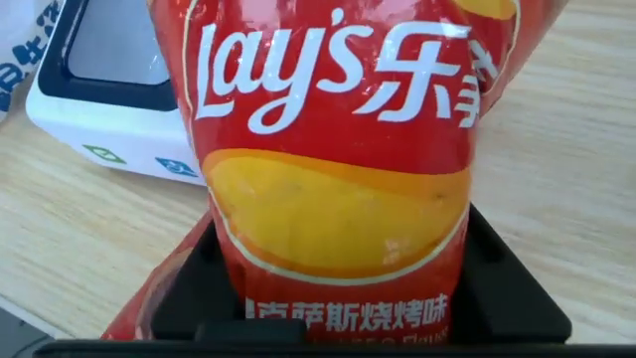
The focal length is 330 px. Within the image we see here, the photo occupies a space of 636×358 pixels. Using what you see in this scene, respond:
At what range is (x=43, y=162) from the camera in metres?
0.218

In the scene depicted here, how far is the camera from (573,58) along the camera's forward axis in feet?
0.570

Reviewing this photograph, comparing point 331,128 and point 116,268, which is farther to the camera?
point 116,268

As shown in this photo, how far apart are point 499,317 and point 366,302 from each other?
27mm

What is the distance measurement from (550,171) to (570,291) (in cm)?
5.5

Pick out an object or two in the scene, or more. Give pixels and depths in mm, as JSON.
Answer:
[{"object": "scanner", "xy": [109, 81], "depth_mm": 146}, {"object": "chips bag", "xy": [328, 170], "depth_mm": 61}]

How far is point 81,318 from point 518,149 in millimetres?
249

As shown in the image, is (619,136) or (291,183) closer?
(291,183)

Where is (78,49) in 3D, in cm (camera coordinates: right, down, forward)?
(-11.4, -6.2, 15.6)

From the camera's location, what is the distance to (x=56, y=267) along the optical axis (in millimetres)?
192

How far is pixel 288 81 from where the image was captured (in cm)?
6.0

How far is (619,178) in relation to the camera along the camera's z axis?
0.500ft

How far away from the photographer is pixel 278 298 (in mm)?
68

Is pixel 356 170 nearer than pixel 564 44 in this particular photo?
Yes

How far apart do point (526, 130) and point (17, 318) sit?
296mm

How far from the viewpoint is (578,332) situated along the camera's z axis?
0.138 meters

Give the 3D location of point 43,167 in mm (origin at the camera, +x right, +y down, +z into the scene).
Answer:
(-181, -8, 216)

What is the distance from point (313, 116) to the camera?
6.0 cm
